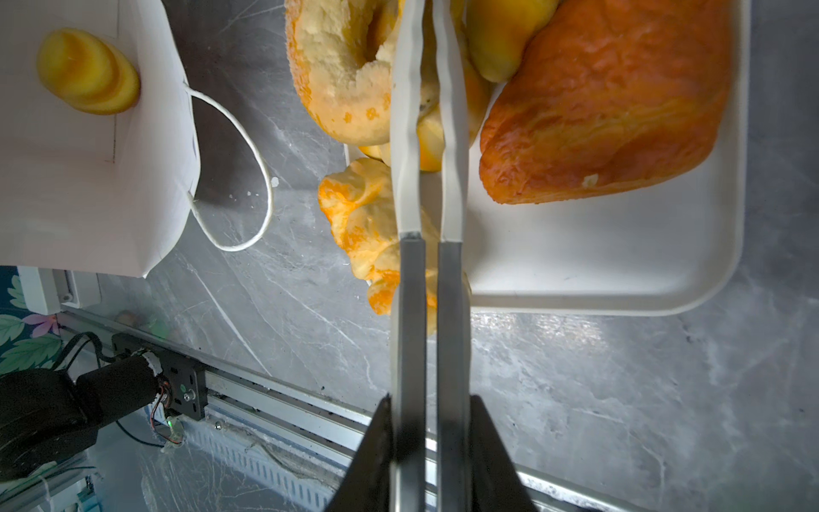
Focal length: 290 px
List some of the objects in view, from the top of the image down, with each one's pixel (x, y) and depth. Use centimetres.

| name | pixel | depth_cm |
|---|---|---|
| yellow bread roll | [499, 32] | 13.0 |
| round bread ring | [347, 93] | 12.8 |
| yellow croissant | [357, 202] | 16.2 |
| white tray | [667, 248] | 15.6 |

